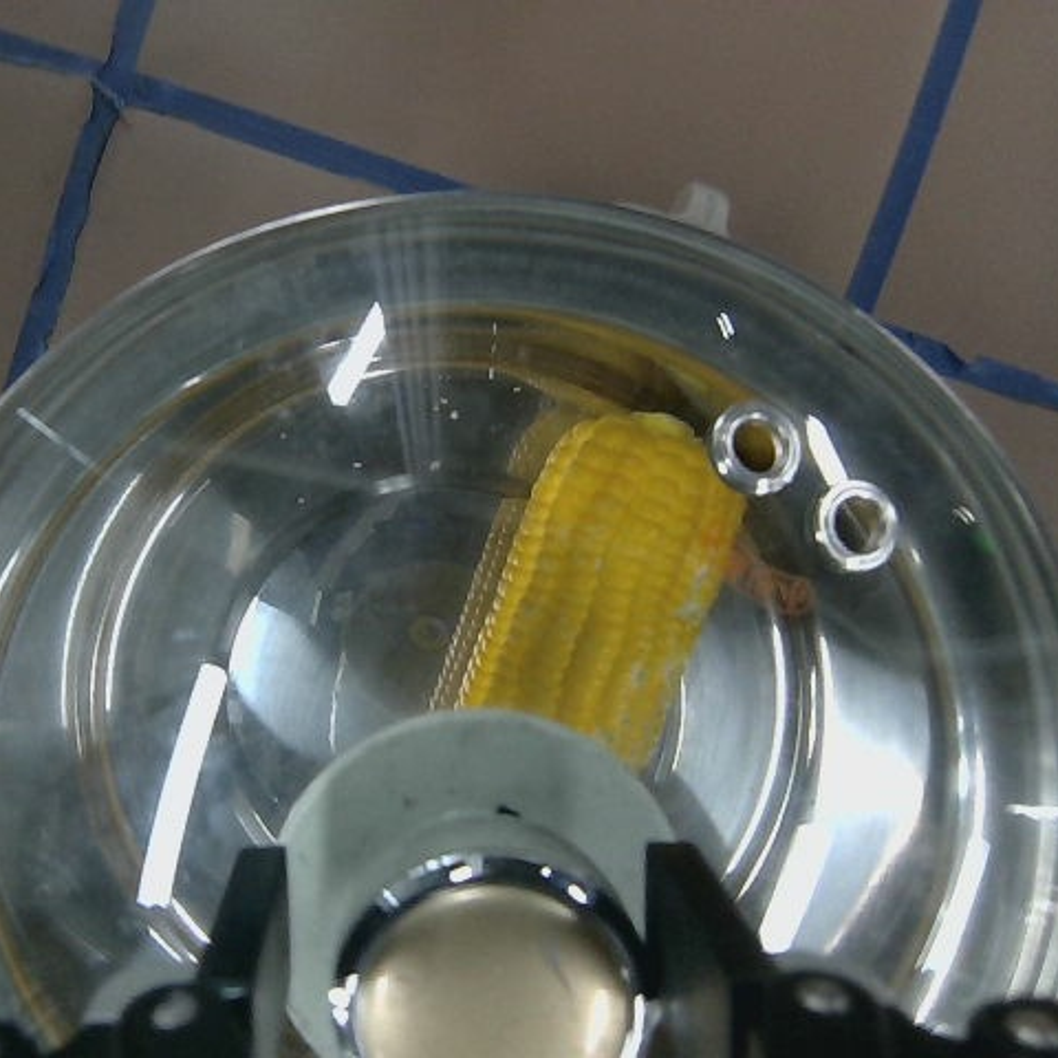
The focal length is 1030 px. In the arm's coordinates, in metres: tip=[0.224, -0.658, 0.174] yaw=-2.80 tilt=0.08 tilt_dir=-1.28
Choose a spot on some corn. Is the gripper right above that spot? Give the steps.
Corn: at (600, 596)
Where the gripper would land: (463, 898)
Error right in the image ≈ 0.038 m
Error up in the image ≈ 0.038 m
Image right, in the arm's axes = (cos(yaw), sin(yaw)) = (cos(-2.80), sin(-2.80)) = (-0.942, -0.335)
Image up, in the arm's axes = (-sin(yaw), cos(yaw)) = (0.335, -0.942)
Move = error right · image right + error up · image up = 0.038 · (-0.942, -0.335) + 0.038 · (0.335, -0.942) = (-0.023, -0.049) m
Target = tip + move = (0.224, -0.658) + (-0.023, -0.049) = (0.201, -0.707) m
Length of the move = √((-0.023)² + (-0.049)²) = 0.054 m
Lined up (within 0.02 m)? 0.054 ≥ 0.02, so no
